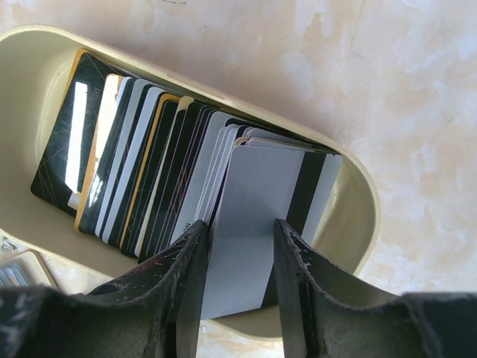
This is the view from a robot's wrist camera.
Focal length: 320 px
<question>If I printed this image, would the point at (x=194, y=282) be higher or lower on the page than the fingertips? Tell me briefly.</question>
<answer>The point at (x=194, y=282) is lower in the image.</answer>
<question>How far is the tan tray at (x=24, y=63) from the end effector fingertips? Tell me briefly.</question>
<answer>About 13.0 centimeters straight-line.</answer>
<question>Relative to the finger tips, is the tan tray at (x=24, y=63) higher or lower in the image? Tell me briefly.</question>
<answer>In the image, the tan tray at (x=24, y=63) appears higher than the finger tips.</answer>
